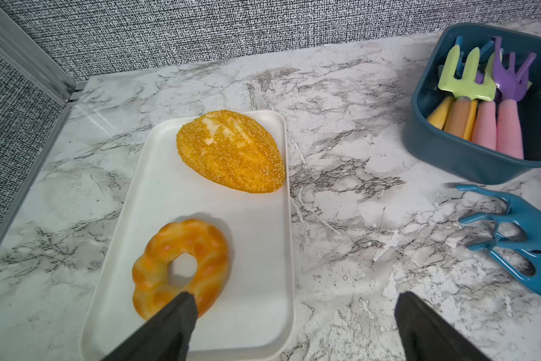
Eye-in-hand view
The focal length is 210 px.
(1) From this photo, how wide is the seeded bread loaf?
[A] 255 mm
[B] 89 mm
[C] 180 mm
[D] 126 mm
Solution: [B] 89 mm
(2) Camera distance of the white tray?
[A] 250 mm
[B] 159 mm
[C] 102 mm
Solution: [A] 250 mm
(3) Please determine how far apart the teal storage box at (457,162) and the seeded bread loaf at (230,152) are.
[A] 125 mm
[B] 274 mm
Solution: [B] 274 mm
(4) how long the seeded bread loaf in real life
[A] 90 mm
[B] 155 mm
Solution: [B] 155 mm
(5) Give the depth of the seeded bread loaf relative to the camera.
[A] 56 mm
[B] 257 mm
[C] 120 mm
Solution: [B] 257 mm
